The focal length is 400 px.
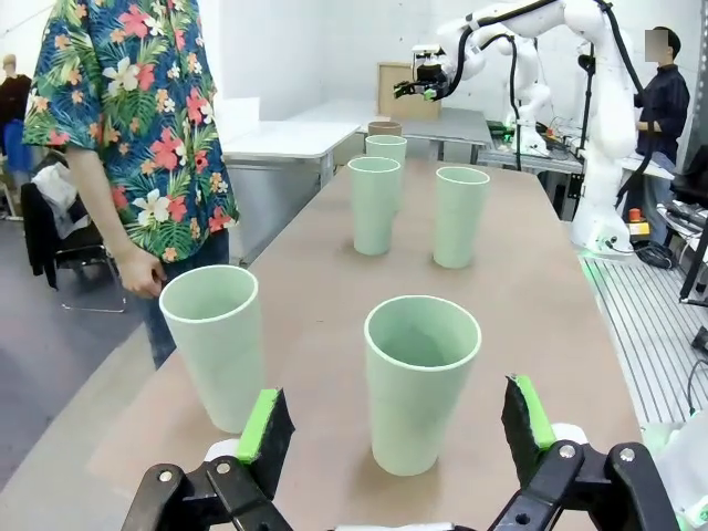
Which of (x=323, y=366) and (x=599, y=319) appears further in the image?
(x=599, y=319)

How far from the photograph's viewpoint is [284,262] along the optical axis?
702 millimetres

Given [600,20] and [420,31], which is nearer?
[600,20]

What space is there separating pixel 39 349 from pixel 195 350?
86.72 inches

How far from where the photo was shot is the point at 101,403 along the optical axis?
1.479m

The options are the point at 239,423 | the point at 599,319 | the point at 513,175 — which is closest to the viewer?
the point at 239,423

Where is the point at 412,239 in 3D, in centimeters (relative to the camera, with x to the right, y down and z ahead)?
(11.0, -6.3, 77.9)

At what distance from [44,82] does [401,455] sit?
80.4 centimetres

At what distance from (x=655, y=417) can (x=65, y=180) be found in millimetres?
2974

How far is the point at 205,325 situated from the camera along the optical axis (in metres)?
0.291

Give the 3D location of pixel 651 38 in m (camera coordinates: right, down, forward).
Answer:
(1.921, -1.520, 1.769)

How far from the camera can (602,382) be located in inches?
17.45

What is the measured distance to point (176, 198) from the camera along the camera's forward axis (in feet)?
2.585

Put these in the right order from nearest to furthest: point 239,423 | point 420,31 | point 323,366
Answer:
point 239,423, point 323,366, point 420,31

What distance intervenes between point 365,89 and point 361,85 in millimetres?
54

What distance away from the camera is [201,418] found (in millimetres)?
408

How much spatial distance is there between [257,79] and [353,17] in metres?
1.566

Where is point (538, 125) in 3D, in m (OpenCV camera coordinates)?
(1.265, -1.014, 2.466)

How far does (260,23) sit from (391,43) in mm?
1529

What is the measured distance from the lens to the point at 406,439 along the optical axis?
1.008 feet

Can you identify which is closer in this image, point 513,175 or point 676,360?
point 676,360

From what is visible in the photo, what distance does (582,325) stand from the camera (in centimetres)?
54.3

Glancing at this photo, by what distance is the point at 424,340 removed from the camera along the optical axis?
33.3 cm
